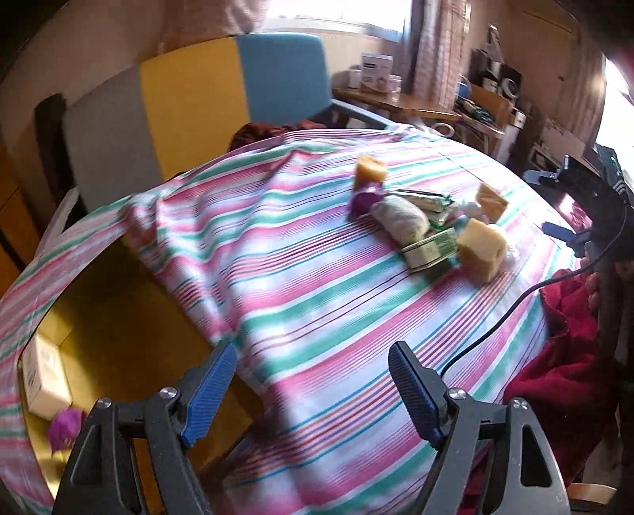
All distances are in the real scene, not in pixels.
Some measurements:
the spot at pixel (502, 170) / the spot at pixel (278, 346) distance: 31.4 inches.
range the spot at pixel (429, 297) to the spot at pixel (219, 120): 35.5 inches.
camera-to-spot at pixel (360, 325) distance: 9.0 inches.
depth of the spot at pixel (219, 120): 28.4 inches.
